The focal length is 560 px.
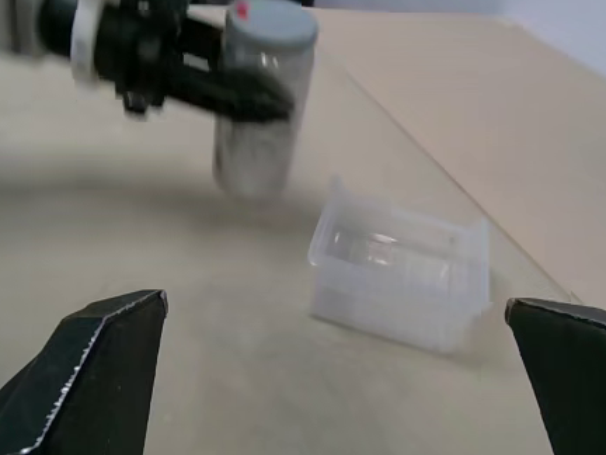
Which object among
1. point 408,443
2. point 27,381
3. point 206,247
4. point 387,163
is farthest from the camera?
point 387,163

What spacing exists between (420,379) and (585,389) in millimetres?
212

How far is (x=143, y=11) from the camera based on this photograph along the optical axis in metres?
0.291

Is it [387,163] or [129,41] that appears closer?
[129,41]

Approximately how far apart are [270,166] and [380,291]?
0.096m

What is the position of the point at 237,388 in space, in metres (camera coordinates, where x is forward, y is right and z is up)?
(0.261, -0.031, -0.077)

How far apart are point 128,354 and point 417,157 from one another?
1.403 ft

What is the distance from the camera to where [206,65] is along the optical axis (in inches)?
12.52

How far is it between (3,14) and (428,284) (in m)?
0.281

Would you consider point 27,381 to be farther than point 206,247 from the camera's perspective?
No

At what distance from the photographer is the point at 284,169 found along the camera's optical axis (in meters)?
0.333

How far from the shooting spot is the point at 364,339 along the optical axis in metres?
0.301

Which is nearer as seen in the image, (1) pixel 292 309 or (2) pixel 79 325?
(2) pixel 79 325

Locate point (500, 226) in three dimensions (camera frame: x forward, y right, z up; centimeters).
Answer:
(41.1, 14.6, 0.0)

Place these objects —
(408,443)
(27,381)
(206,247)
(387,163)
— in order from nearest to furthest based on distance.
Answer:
(27,381) < (408,443) < (206,247) < (387,163)

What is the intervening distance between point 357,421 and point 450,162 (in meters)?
0.288

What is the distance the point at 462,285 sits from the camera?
343mm

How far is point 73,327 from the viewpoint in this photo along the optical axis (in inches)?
2.86

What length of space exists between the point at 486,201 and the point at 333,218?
140mm

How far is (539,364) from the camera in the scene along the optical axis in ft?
0.305

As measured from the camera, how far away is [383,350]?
296 millimetres

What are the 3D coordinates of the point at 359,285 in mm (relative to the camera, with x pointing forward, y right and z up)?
(304, 31, -32)

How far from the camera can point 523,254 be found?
0.387 metres
